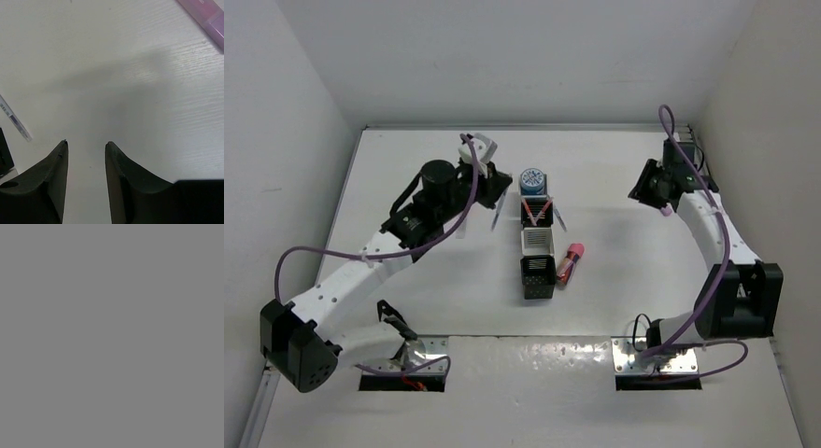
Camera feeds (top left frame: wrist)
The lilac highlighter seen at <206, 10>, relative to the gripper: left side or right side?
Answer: right
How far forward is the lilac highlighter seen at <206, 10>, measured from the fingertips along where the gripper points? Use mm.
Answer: 148 mm
